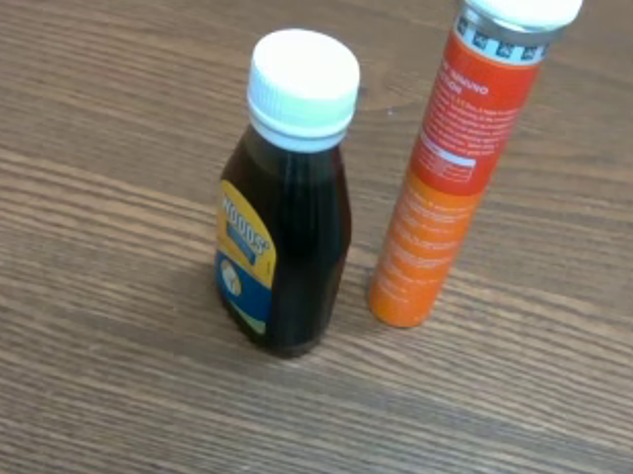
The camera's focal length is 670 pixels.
I'd like the distance from the camera to the white cap at <303, 84>.
172 mm

Measure the width of the white cap at <303, 84> from the image.
28 mm

Can I get the width of the dark bottle?
39 mm

